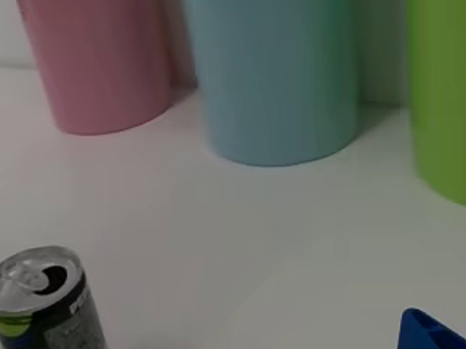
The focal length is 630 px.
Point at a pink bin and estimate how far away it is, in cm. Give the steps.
Position in the image: (90, 12)
Endpoints: (31, 41), (157, 0)
Size in the image = √((157 − 31)² + (41 − 0)²) = 133 px
Real size ≈ 14.7 cm
Distance from the camera = focal length × real size ÷ size in the image = 630 × 14.7 ÷ 133 = 69.6 cm
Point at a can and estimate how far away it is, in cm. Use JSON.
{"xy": [45, 317], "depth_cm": 30.5}
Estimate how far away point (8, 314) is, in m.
0.30
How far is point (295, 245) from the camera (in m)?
0.47
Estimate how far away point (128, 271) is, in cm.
48.3
